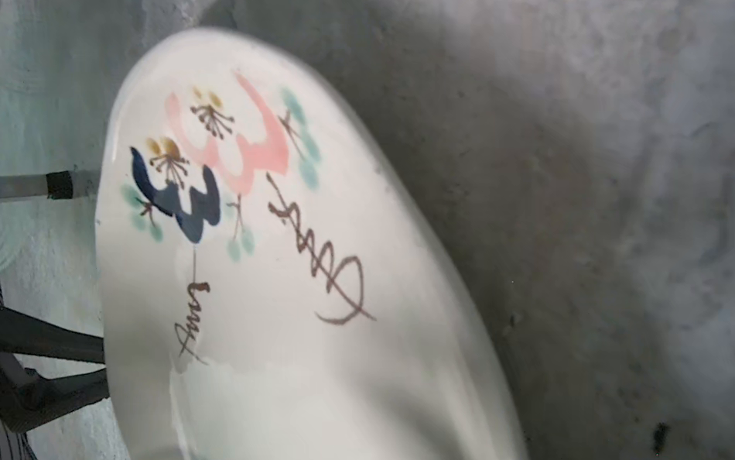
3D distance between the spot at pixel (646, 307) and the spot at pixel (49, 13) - 33 cm
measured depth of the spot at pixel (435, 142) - 10 cm
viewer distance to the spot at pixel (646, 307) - 7 cm
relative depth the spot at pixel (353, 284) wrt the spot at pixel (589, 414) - 2 cm
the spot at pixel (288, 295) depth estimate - 12 cm
